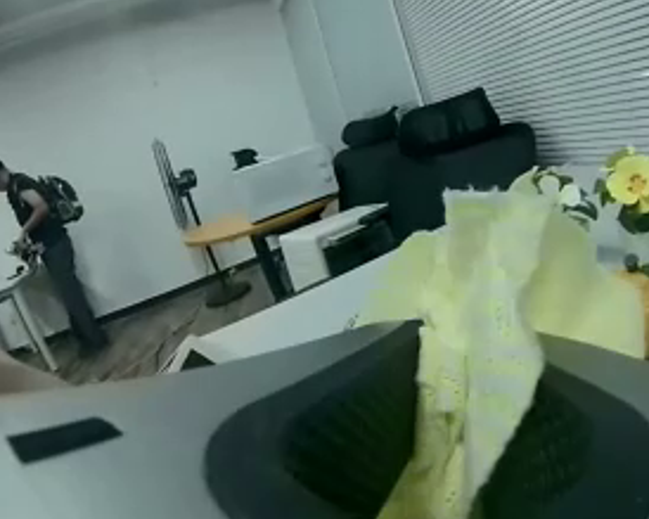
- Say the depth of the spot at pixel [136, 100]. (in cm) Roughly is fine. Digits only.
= 310
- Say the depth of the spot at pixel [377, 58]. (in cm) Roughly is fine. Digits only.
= 162
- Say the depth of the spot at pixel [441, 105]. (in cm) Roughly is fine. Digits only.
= 104
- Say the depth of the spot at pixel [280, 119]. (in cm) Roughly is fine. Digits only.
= 340
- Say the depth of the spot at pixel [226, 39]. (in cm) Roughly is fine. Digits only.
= 311
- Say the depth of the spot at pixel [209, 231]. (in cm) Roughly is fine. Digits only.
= 204
